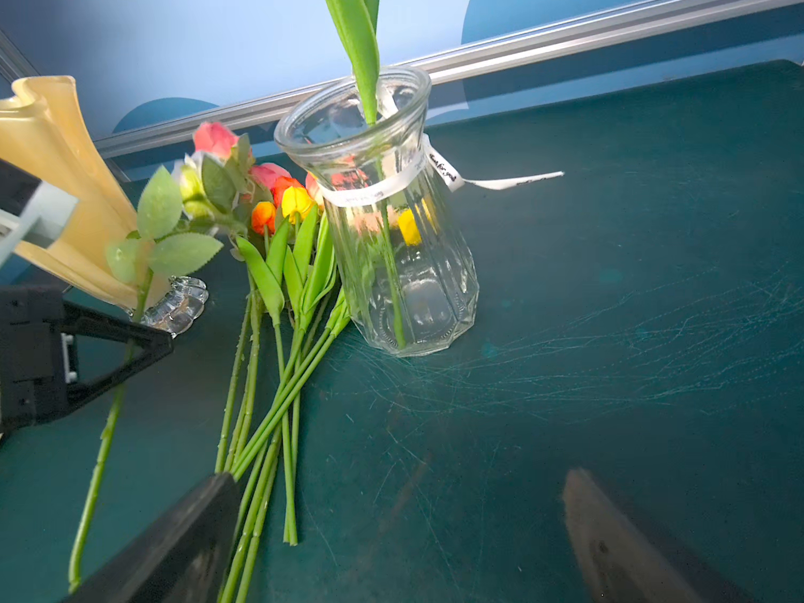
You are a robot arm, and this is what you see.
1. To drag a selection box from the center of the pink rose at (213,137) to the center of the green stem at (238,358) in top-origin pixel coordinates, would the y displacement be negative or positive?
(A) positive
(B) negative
A
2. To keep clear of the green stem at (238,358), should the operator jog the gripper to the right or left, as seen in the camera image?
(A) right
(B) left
A
